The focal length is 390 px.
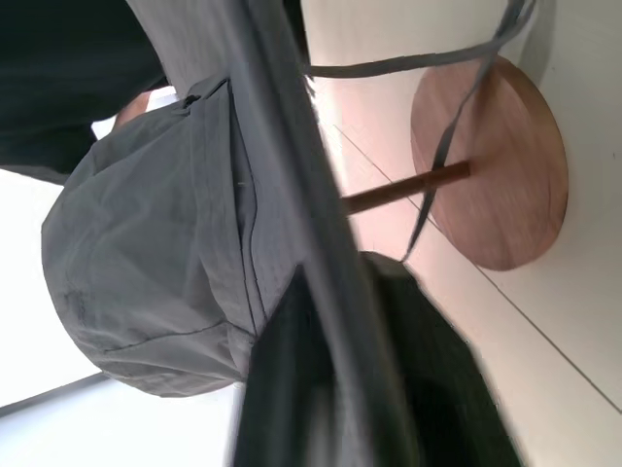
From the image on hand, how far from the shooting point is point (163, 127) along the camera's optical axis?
17.1 cm

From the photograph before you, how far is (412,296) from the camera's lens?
0.235 feet

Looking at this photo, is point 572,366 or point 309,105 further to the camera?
point 572,366

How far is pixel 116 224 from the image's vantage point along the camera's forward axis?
0.540ft

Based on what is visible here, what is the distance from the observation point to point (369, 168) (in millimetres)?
445

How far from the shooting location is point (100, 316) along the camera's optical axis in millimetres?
179

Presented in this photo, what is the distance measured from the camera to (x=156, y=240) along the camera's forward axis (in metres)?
0.156

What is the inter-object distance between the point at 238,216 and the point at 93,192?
8.2cm

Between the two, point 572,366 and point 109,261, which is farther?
point 572,366

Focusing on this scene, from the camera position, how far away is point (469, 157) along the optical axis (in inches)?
9.42

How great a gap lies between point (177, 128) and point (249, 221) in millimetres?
52

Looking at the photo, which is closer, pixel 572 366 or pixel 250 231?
pixel 250 231

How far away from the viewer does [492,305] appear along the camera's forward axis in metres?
0.291

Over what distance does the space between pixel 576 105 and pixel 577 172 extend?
0.102 feet

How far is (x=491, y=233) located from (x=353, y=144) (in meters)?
0.260

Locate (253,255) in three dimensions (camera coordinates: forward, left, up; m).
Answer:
(0.143, 0.022, -0.008)

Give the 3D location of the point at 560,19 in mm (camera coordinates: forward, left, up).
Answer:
(163, -108, 93)

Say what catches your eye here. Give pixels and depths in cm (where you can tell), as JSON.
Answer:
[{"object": "chin cord", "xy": [389, 65]}, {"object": "light wooden hat stand", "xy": [514, 146], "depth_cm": 20.1}]
